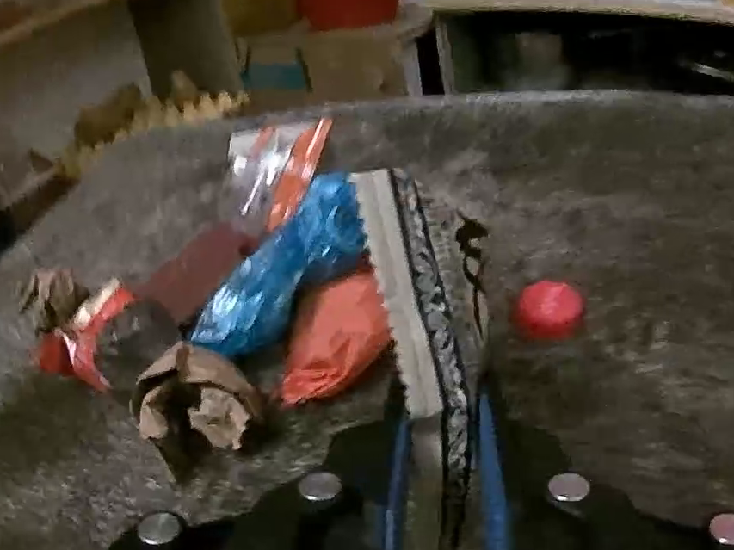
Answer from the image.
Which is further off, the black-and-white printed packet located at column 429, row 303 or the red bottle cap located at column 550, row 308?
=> the red bottle cap
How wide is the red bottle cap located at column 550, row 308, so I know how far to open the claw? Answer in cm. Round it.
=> 3 centimeters
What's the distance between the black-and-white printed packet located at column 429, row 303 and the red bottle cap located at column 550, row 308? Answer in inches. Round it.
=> 5 inches
